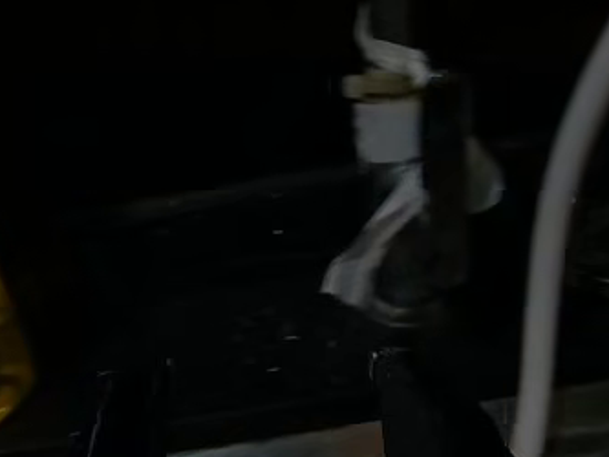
In this image, the depth of the faucet stem near (394, 116) is roughly 0.267 meters.
The distance between the camera and the spot at pixel (399, 212) comes out to 0.254 meters.
Judging by eye, the spot at pixel (523, 448) is 0.267 meters from the camera.
The distance separating the faucet stem near (394, 116) and the spot at pixel (399, 212) is roughly 0.037 meters.
Measured from the camera, the spot at pixel (309, 428) is 0.281 meters away.
Taking depth into account, the spot at pixel (523, 448) and the spot at pixel (309, 428) are 0.078 meters apart.
The camera sees the spot at pixel (434, 242) at a depth of 0.247 meters.
